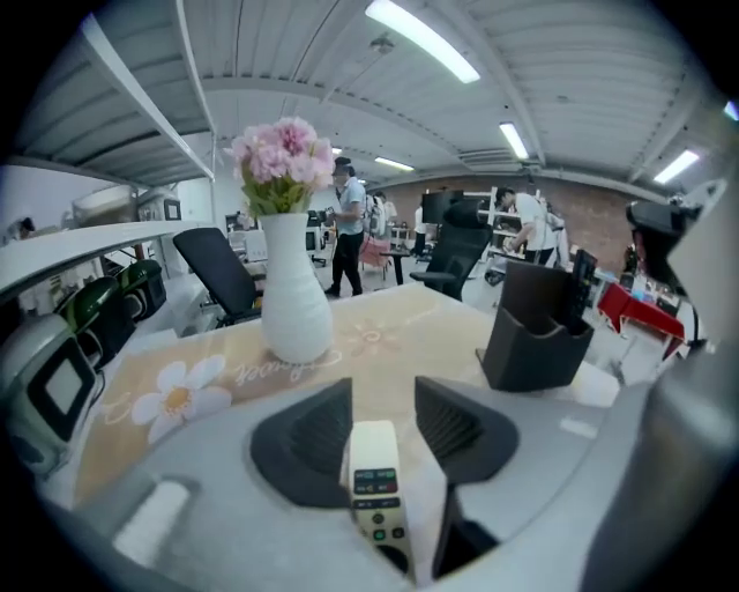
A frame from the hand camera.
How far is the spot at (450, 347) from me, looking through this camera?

29.3 cm

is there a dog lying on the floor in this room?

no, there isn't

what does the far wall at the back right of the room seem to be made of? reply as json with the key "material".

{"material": "brick"}

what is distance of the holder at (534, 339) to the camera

16.7 cm

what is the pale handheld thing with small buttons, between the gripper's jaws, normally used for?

controlling a device remotely

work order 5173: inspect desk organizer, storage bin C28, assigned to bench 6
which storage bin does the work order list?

the work order lists storage bin C28.

